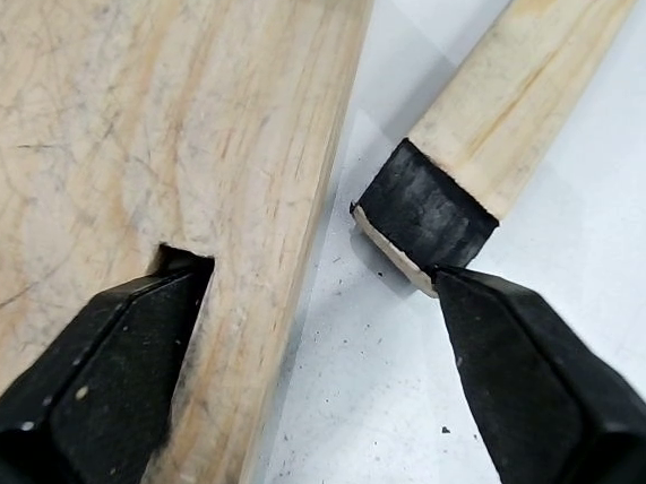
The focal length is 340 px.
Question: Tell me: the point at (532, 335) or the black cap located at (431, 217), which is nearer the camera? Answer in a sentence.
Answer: For the point at (532, 335) versus the black cap located at (431, 217), closer to the camera is the point at (532, 335).

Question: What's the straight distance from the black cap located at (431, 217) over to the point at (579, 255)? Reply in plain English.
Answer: Straight-line distance, the black cap located at (431, 217) to the point at (579, 255): 5.7 centimetres.

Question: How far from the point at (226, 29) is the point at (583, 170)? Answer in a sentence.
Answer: The distance of the point at (583, 170) from the point at (226, 29) is about 12.5 centimetres.

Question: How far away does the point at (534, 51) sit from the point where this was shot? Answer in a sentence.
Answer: The camera is separated from the point at (534, 51) by 10.4 centimetres.

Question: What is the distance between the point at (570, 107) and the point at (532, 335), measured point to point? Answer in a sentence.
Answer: The estimated distance from the point at (532, 335) to the point at (570, 107) is 7.7 centimetres.

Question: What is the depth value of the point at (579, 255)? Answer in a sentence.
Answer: The image puts the point at (579, 255) at a depth of 11.3 centimetres.

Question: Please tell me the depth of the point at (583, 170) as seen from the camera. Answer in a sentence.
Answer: The range from the camera to the point at (583, 170) is 12.1 centimetres.

